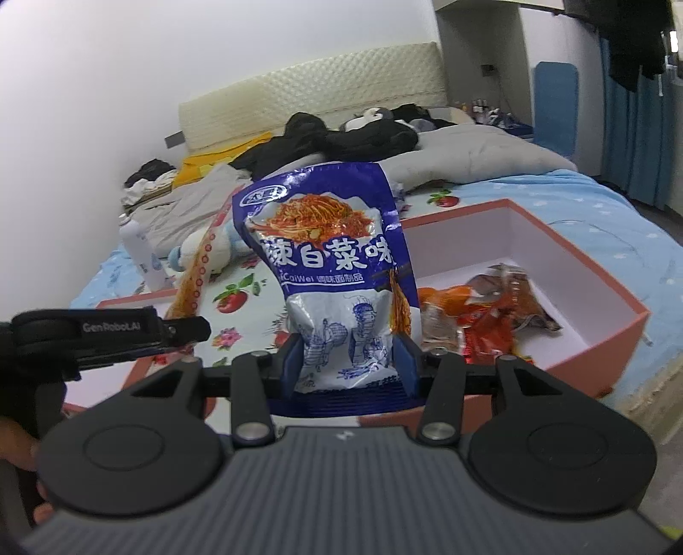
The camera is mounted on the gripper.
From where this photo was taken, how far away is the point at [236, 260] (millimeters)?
759 millimeters
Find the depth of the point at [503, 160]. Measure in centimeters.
81.9 centimeters
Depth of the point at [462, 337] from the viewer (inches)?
15.7 inches
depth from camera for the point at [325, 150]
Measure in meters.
1.041 meters
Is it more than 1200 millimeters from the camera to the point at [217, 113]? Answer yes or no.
yes
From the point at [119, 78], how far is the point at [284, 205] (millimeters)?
2587 millimeters
